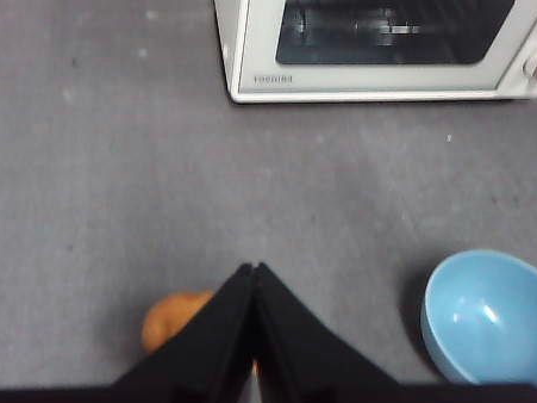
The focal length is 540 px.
**Question:** Determine if the end effector, advanced 40 centimetres along its pointing direction, would still be short of the bowl at (505, 318). Answer yes or no.
**Answer:** No.

**Question:** For alignment with the bowl at (505, 318), what lateral step should the arm take? I need it in centimeters.
**Answer:** Right by 20.7 centimetres.

**Question:** What's the vertical misalignment between the gripper heading and the bowl at (505, 318), seen in the wrist cam? I need it in centimeters.
**Answer:** Down by 20.0 centimetres.

